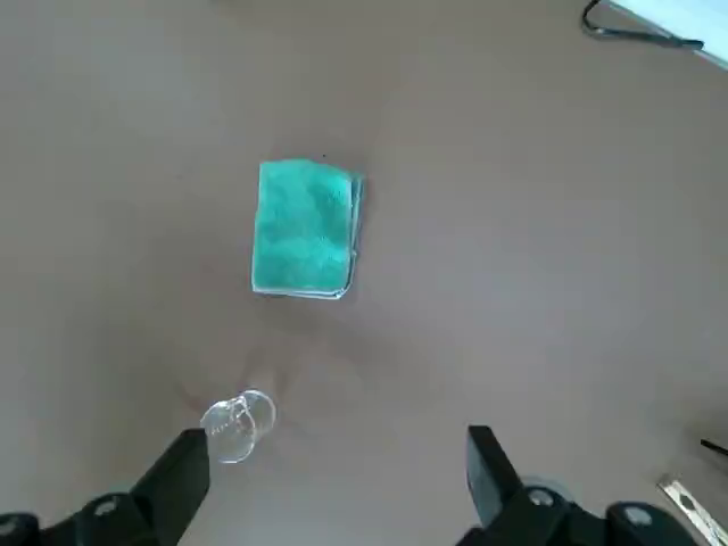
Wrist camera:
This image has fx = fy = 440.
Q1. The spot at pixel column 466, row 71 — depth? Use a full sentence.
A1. The picture puts the spot at pixel column 466, row 71 at a depth of 48.7 cm.

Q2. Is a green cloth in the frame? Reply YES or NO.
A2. YES

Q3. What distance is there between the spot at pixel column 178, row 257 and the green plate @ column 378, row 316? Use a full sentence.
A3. The camera can't see the green plate from here.

